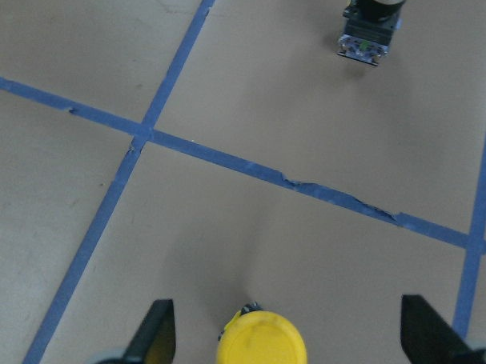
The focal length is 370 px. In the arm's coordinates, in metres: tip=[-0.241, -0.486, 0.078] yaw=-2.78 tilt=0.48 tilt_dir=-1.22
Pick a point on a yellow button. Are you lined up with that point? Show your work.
Yellow button: at (260, 338)
Where the gripper would land: (277, 309)
Error right in the image ≈ -0.010 m
Error up in the image ≈ -0.013 m
Image right, in the arm's axes = (cos(yaw), sin(yaw)) = (cos(-2.78), sin(-2.78)) = (-0.935, -0.354)
Image up, in the arm's axes = (-sin(yaw), cos(yaw)) = (0.354, -0.935)
Move = error right × image right + error up × image up = -0.010 × (-0.935, -0.354) + (-0.013) × (0.354, -0.935) = (0.005, 0.016) m
Goal = tip + move = (-0.241, -0.486) + (0.005, 0.016) = (-0.236, -0.470) m
Distance to move = √(0.005² + 0.016²) = 0.017 m
Lined up (within 0.02 m)? 0.017 < 0.02, so yes
